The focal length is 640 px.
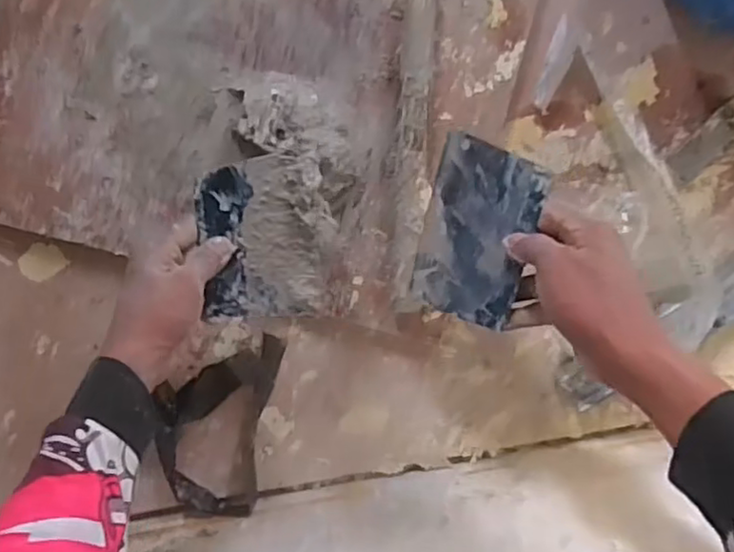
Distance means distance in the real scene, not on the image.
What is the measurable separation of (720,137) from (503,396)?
12.29 inches

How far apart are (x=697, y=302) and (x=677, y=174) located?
11.9 centimetres

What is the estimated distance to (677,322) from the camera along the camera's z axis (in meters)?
0.642

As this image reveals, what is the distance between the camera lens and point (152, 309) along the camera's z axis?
44.5 cm

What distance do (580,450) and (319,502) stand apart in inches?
10.13

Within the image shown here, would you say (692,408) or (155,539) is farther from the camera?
(155,539)

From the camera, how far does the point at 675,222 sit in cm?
61.7

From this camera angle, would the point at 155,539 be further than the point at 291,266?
Yes

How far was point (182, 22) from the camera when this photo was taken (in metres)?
0.586

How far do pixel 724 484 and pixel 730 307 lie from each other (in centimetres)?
36.9

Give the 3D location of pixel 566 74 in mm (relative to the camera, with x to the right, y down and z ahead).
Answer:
(180, -185, 627)

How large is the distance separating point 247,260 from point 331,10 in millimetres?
252

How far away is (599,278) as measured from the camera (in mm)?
411

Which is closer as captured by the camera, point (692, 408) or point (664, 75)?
point (692, 408)

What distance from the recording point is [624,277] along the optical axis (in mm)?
411

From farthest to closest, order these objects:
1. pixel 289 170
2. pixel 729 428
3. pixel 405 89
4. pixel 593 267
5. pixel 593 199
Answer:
1. pixel 593 199
2. pixel 405 89
3. pixel 289 170
4. pixel 593 267
5. pixel 729 428

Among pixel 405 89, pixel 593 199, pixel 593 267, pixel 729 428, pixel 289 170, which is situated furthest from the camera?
pixel 593 199

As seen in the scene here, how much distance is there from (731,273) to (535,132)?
232 mm

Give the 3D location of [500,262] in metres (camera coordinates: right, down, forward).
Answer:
(0.096, -0.010, 0.497)

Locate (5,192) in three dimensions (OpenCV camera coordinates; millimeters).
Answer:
(-354, -82, 585)

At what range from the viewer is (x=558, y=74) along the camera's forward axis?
0.626 metres

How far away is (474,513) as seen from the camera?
0.580 meters

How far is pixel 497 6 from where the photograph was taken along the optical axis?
1.990ft
